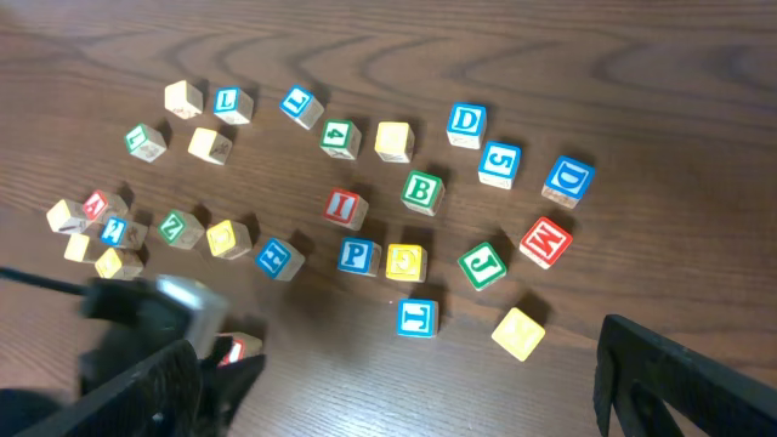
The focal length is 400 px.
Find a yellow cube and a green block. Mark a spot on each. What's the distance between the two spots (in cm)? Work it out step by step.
Yellow cube: pixel (519, 333), depth ≈ 30.6 cm
Green block: pixel (481, 265), depth ≈ 32.6 cm
Gap in the image plane ≈ 5.6 cm
Depth gap = 32.6 - 30.6 = 2.0 cm
Straight-line distance = sqrt(gap in the image plane^2 + depth gap^2) = sqrt(5.6^2 + 2.0^2) = 5.9 cm
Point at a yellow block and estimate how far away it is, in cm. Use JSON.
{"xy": [222, 240], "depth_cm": 40.4}
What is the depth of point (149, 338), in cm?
21.7
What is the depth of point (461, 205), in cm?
37.4
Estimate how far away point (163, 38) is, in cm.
54.6
